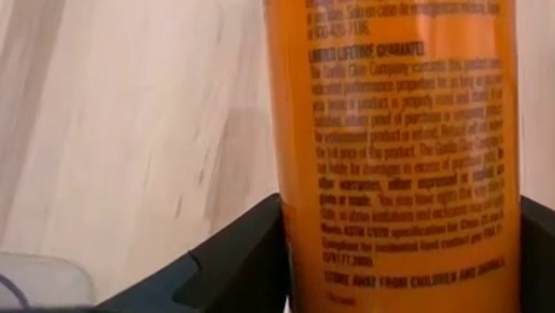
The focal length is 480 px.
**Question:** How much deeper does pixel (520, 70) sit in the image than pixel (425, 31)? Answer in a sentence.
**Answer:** Along the optical axis, pixel (520, 70) is offset behind pixel (425, 31) by 26.6 centimetres.

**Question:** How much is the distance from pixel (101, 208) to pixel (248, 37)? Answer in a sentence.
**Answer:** The 3D distance between pixel (101, 208) and pixel (248, 37) comes to 14.2 centimetres.

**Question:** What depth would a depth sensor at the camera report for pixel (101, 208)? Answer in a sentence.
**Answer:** The estimated depth of pixel (101, 208) from the camera is 30.9 centimetres.

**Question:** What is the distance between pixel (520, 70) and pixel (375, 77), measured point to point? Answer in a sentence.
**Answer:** Between pixel (520, 70) and pixel (375, 77), the distance is 31.8 centimetres.

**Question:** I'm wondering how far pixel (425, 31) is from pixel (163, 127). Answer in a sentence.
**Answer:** The Euclidean distance from pixel (163, 127) to pixel (425, 31) measures 26.3 centimetres.

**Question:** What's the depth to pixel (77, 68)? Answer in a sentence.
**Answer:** The depth at pixel (77, 68) is 31.9 centimetres.

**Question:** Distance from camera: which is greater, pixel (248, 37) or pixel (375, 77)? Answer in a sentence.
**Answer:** Between pixel (248, 37) and pixel (375, 77), the one lying at greater depth is pixel (248, 37).

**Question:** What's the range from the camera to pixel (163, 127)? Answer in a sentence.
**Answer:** The distance from the camera to pixel (163, 127) is 31.7 centimetres.

